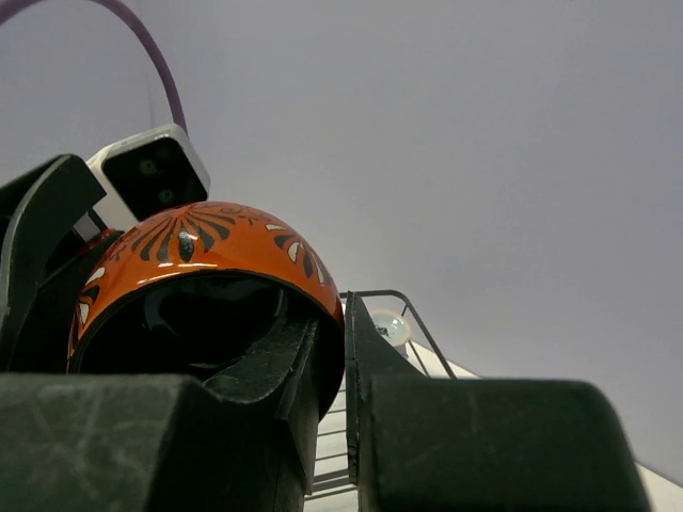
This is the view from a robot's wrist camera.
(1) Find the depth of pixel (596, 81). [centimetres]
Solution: Somewhere near 43.1 cm.
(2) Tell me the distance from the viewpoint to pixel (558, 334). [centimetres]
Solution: 56.1 cm or so.
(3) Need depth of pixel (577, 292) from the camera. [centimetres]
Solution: Roughly 52.5 cm.
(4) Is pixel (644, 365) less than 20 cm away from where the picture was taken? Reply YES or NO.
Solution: NO
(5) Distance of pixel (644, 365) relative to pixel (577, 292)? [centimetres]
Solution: I get 12.0 cm.
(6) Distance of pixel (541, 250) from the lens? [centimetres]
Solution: The depth is 52.9 cm.
